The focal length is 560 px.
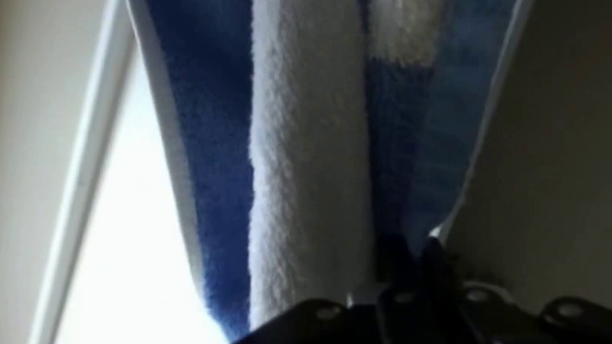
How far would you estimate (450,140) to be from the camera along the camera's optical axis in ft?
0.549

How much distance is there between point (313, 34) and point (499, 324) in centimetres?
9.1

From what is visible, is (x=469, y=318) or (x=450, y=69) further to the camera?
(x=450, y=69)

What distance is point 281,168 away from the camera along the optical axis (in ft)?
0.527

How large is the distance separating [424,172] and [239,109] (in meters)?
0.068

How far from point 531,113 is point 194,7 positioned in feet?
4.354

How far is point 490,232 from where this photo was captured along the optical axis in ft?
4.737

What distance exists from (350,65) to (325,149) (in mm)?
25

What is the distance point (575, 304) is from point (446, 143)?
2.52 inches

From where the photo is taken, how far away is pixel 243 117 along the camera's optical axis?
195mm

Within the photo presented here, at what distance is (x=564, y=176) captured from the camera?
4.413ft

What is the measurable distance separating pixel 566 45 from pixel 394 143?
4.357 ft

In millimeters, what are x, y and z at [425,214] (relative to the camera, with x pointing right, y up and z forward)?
(36, -13, 168)

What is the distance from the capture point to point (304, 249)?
15.7cm

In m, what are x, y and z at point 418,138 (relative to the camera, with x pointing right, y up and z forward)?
(0.034, 0.010, 0.168)

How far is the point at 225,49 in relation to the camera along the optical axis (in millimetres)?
192

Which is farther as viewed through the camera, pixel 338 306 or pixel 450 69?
pixel 450 69

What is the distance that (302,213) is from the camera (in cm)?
15.9

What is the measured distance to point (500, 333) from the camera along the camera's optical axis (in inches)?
4.22

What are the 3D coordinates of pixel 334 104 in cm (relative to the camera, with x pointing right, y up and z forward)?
(0.8, 1.9, 16.2)

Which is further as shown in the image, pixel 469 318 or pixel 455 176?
pixel 455 176
